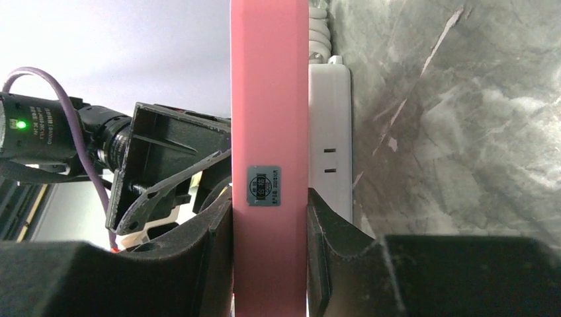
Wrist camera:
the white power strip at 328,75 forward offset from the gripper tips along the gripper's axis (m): 0.073
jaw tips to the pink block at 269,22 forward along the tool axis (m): 0.024
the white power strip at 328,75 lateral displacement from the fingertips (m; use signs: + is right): 0.032
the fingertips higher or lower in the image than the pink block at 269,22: lower
